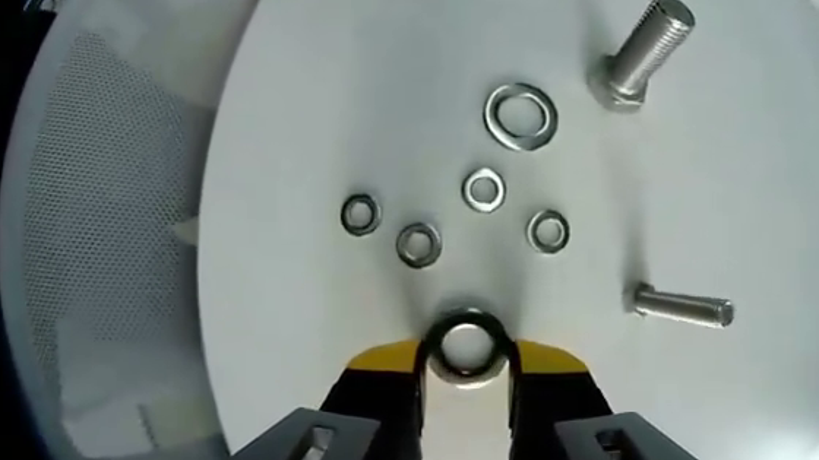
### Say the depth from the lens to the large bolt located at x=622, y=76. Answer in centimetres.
~11.8 cm

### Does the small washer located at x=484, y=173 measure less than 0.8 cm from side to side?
no

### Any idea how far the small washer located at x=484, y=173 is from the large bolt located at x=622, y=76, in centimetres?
~8.0 cm

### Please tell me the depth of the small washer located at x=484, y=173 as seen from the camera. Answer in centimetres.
~13.5 cm

